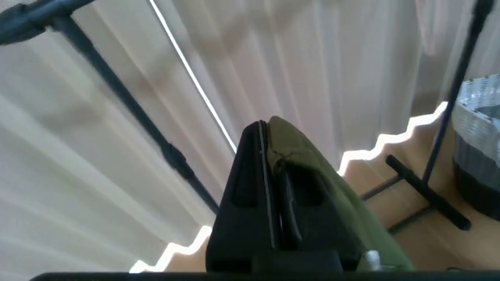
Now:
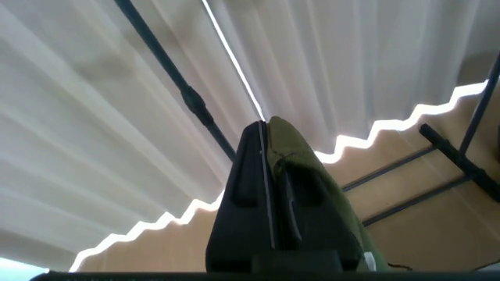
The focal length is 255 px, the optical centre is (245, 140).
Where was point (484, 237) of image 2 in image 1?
[453, 263]
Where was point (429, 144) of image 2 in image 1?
[395, 174]
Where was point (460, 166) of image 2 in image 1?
[425, 196]
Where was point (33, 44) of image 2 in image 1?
out of view
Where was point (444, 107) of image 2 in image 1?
[403, 136]
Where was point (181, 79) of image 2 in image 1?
[159, 136]
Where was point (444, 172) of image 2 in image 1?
[412, 203]
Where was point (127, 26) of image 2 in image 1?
[99, 77]
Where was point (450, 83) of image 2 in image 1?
[406, 115]
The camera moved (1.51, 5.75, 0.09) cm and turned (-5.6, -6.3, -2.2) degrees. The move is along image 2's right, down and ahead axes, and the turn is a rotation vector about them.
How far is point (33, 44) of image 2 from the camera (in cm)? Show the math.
In image 1: out of view, so can't triangulate
Estimated depth ≈ 63.4 cm
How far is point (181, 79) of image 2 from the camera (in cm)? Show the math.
In image 1: (159, 136)
Lens distortion: small
Corrected for the turn = (159, 136) rotated by (5.6, 6.3, 2.2) degrees = (189, 109)
Parallax in y = 109 - 79 = 30 px
Pixels from centre = 109 - 140 = -31 px
Depth = (focal length * move down - pixels from centre * move ahead) / parallax = (255 * 5.75 - (-31) * 0.09) / 30 = (1466.25 - (-2.79)) / 30 = 1469.04 / 30 = 49.0 cm
